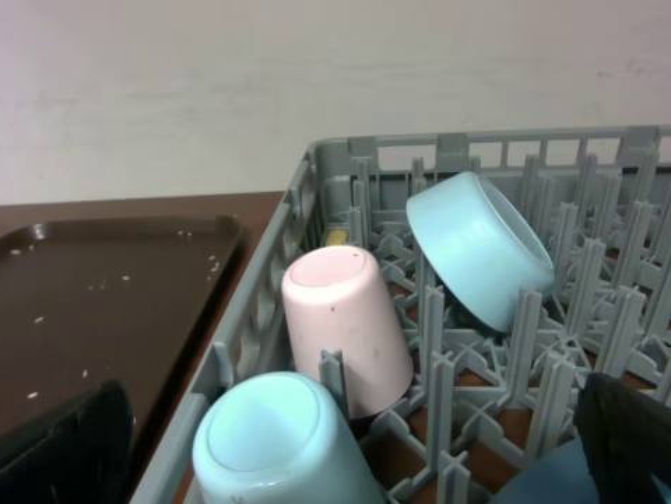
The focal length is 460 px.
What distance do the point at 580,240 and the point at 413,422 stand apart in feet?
0.891

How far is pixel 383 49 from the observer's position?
0.529 m

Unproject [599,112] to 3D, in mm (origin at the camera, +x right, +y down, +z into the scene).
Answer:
(325, -172, 547)

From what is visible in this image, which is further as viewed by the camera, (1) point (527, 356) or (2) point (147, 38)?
(2) point (147, 38)

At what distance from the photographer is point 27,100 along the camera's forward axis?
58.9cm

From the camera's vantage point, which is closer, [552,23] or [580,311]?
[580,311]

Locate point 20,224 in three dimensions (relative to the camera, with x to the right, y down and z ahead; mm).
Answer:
(-417, -36, 603)

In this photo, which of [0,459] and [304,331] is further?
[304,331]

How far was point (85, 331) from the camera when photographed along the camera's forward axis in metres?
0.394

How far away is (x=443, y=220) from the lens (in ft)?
0.937

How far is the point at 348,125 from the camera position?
1.889ft

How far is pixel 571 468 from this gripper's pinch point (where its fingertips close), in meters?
0.093

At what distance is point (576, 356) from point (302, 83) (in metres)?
0.425

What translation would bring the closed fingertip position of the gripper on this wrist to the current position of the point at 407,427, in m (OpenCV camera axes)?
(0.040, 0.068, 0.168)

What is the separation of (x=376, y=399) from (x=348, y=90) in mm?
405

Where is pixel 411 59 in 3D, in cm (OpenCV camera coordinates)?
(9.1, -22.8, 53.2)

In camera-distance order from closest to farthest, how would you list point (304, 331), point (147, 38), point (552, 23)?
point (304, 331)
point (552, 23)
point (147, 38)

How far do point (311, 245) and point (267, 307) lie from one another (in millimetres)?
151

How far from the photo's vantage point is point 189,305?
414 millimetres

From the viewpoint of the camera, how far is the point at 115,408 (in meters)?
0.091

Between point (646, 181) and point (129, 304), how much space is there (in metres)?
0.527

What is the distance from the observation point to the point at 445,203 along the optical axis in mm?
294

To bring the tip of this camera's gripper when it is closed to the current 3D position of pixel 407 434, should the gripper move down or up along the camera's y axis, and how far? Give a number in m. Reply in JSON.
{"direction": "down", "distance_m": 0.071}

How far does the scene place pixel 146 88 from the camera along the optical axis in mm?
571

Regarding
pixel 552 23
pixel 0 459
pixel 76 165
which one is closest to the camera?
pixel 0 459

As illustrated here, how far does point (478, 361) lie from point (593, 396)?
224 millimetres

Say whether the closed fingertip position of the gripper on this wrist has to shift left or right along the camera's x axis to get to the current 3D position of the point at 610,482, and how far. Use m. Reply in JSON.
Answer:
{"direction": "right", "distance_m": 0.050}
